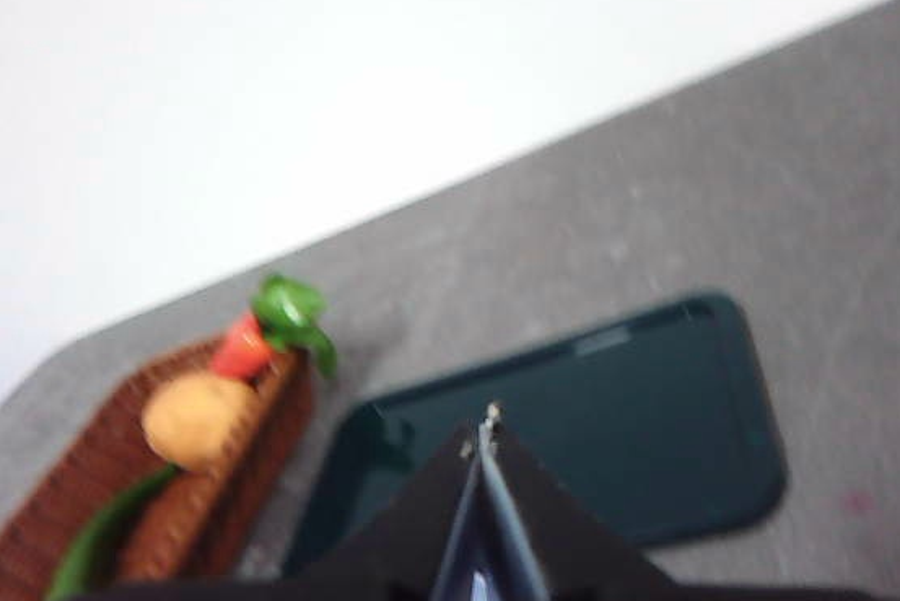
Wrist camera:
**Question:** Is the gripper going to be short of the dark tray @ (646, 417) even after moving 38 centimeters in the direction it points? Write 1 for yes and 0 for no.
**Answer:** 0

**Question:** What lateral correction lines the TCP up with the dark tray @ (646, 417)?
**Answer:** 8.4 centimeters right

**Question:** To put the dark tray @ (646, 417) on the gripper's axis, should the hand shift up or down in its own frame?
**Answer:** down

